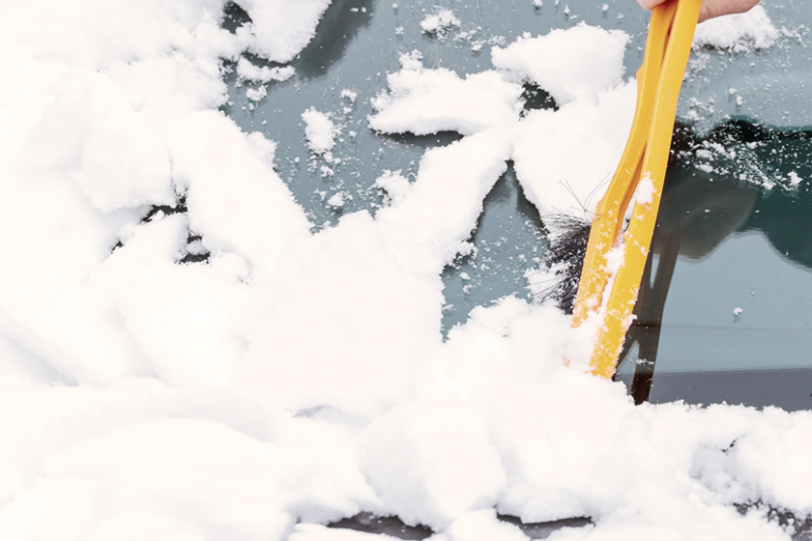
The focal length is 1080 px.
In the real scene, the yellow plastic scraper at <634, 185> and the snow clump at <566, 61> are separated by 14.0 centimetres, point to point.
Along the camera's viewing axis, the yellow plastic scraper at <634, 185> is 67.3 centimetres out.
